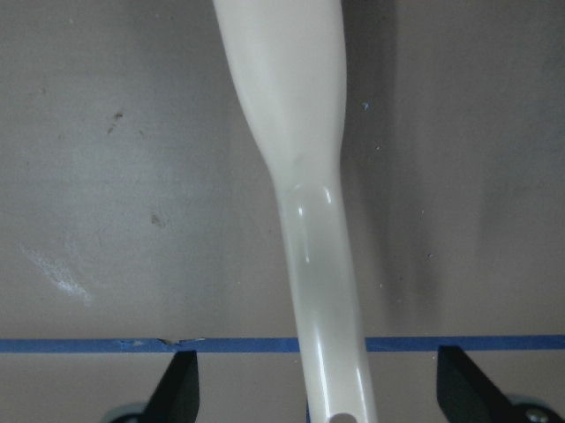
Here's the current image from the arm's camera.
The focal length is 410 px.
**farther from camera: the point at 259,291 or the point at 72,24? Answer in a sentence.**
The point at 259,291 is further away.

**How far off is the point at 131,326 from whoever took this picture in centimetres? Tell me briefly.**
Looks like 25.7 centimetres.

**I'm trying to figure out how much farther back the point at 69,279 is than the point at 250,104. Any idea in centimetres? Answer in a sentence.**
The point at 69,279 sits 8.4 centimetres further back.

